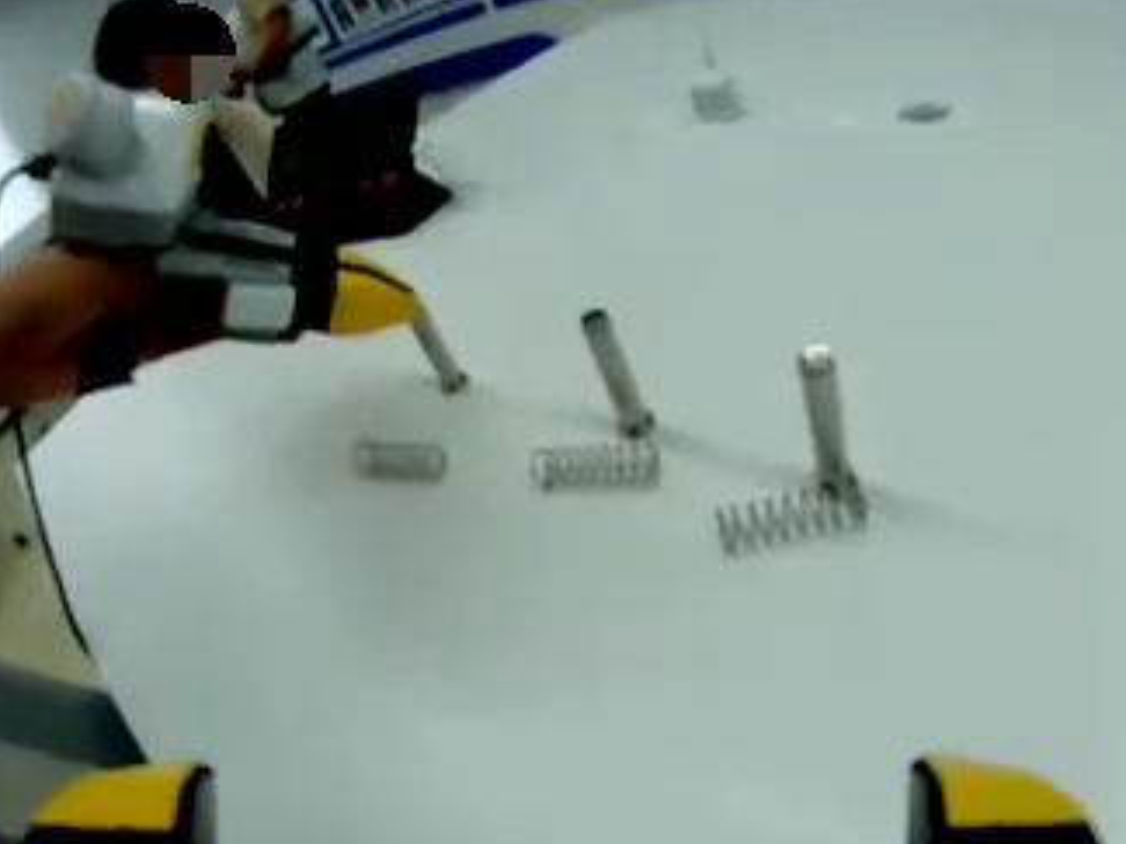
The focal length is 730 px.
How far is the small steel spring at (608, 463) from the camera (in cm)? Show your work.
Physical span: about 5.3 cm
Endpoints: (533, 463), (658, 463)
Span in the image = 658 - 533 = 125 px
Distance = focal length * physical span / span in the image = 730 * 5.3 / 125 = 31.0 cm
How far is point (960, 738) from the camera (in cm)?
16.4
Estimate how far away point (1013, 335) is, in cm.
26.3
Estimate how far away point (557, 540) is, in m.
0.276
